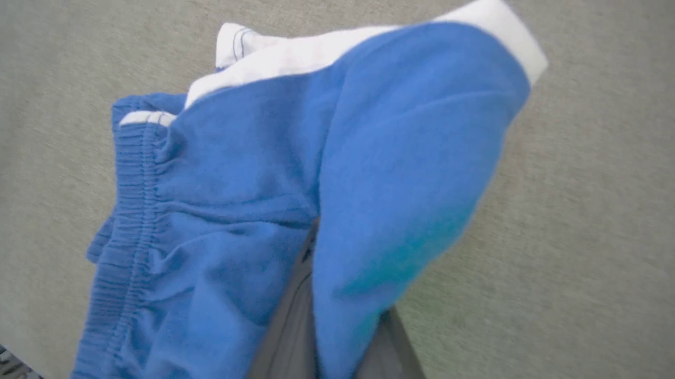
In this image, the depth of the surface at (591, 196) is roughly 4.7 in.
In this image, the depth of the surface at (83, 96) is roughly 7.4 in.
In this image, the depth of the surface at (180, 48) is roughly 7.1 in.
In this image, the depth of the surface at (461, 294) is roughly 4.8 in.
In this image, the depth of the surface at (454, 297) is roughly 4.8 in.
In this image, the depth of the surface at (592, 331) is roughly 4.4 in.
